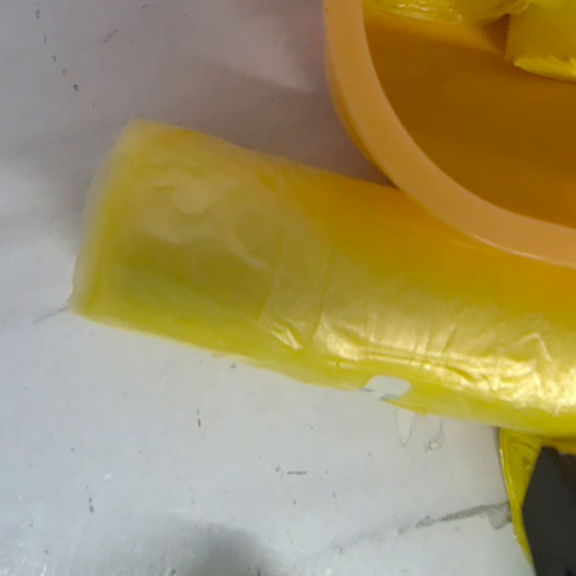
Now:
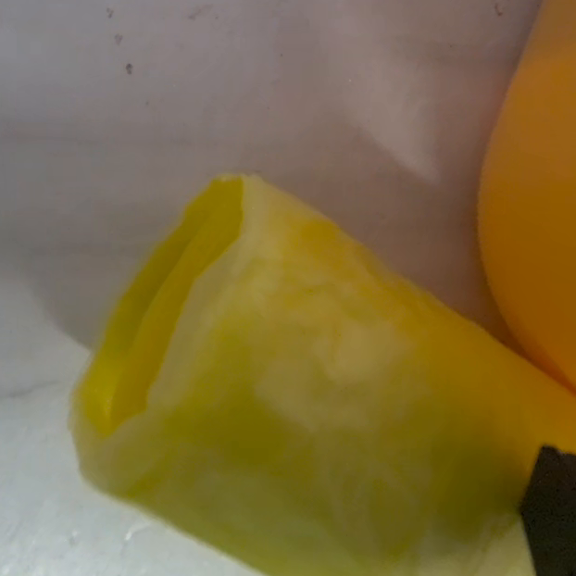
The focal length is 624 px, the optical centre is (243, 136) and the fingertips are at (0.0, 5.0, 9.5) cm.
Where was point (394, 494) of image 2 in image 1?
[249, 269]
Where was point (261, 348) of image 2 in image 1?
[136, 205]
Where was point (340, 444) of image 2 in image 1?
[200, 246]
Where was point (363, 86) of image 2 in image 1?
[237, 42]
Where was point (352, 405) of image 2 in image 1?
[203, 223]
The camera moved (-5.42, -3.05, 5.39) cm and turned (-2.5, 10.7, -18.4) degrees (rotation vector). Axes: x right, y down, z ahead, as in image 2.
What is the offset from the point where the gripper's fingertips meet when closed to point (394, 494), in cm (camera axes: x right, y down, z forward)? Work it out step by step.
Same point in image 1: (249, 269)
Lens distortion: small
With the camera's turn undone = (249, 269) rotated by (2.5, -10.7, 18.4) degrees = (95, 220)
Shift in x = 95 - 394 = -299 px
Pixels from centre = 95 - 243 = -148 px
Depth = (focal length * move right - pixels from centre * move ahead) / shift = (624 * (-5.42) - (-148) * 5.39) / (-299) = (-3382.08 - (-797.72)) / (-299) = -2584.36 / (-299) = 8.6 cm
Right of the camera ~ 2.1 cm
Down from the camera ~ 4.6 cm
Offset = (right, down, depth) - fingertips = (2.1, 4.6, 8.6) - (0.0, 5.0, 9.5) = (2.1, -0.4, -0.9) cm
Between the fingers? maybe
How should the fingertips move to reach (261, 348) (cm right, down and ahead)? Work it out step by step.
Same point in image 1: (136, 205)
Lens distortion: small
With the camera's turn undone = (136, 205) rotated by (2.5, -10.7, 18.4) degrees = (0, 123)
Shift in x = 0 - 261 = -261 px
Pixels from centre = 0 - 243 = -243 px
Depth = (focal length * move right - pixels from centre * move ahead) / shift = (624 * (-5.42) - (-243) * 5.39) / (-261) = (-3382.08 - (-1309.77)) / (-261) = -2072.31 / (-261) = 7.9 cm
Right of the camera ~ 0.2 cm
Down from the camera ~ 2.5 cm
Offset = (right, down, depth) - fingertips = (0.2, 2.5, 7.9) - (0.0, 5.0, 9.5) = (0.2, -2.5, -1.6) cm
Between the fingers? no
